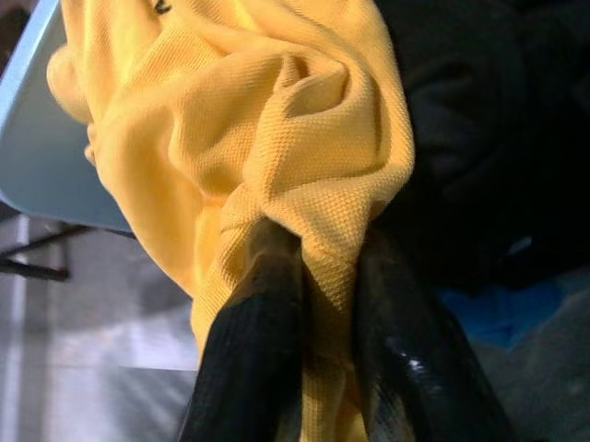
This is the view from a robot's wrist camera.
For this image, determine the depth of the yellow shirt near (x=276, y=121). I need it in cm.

Close to 8.6 cm.

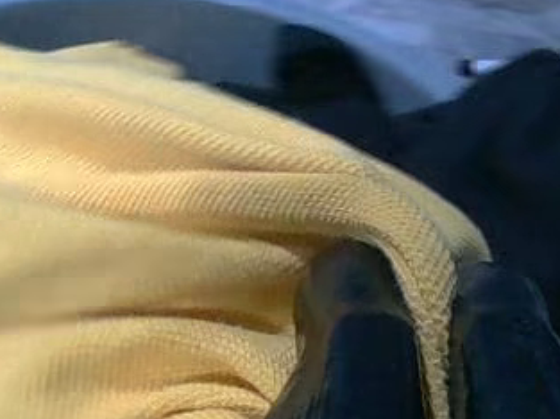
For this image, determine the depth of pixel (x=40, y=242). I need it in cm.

Close to 9.9 cm.

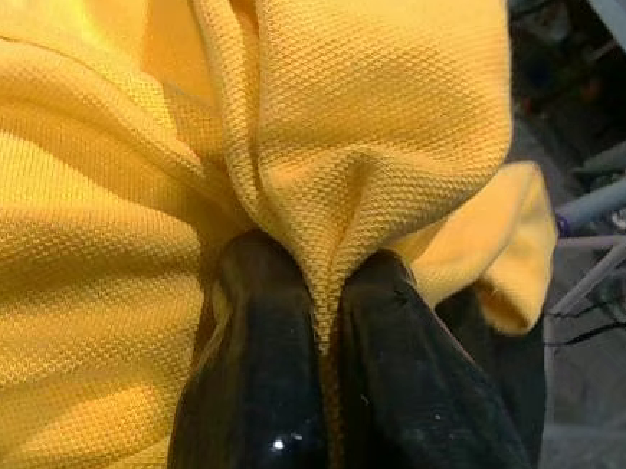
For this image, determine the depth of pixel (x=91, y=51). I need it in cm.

Close to 9.9 cm.

